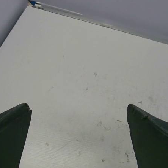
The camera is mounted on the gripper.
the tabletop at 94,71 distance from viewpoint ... 20 in.
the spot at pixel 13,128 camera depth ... 4 in.
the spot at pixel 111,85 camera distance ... 19 in.
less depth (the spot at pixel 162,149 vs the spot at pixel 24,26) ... The spot at pixel 162,149.
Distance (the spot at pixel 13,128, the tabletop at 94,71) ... 16 in.
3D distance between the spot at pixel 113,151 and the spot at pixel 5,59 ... 16 in.
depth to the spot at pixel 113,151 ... 16 in.
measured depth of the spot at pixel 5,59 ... 19 in.
